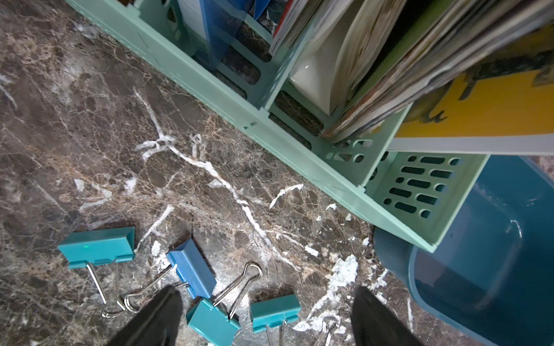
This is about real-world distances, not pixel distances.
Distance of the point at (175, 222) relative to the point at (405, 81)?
The point at (175, 222) lies at a distance from the point at (405, 81) of about 20.4 cm.
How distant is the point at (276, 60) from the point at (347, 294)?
Measured point to point, the point at (347, 294) and the point at (276, 60) are 25.4 cm apart.
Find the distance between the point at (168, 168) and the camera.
Looking through the camera, the point at (168, 168) is about 20.0 cm away.
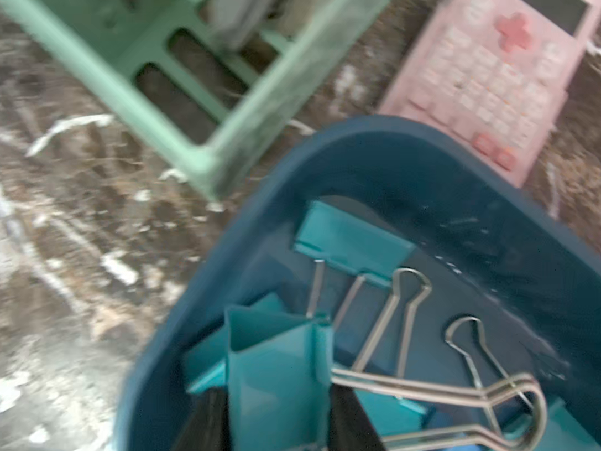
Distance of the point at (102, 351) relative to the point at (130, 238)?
The point at (102, 351) lies at a distance from the point at (130, 238) of about 5.1 cm.
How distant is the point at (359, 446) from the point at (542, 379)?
Measured point to point, the point at (542, 379) and the point at (359, 446) are 17.8 cm apart.
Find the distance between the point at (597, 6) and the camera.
Looking through the camera, the point at (597, 6) is about 21.0 cm away.
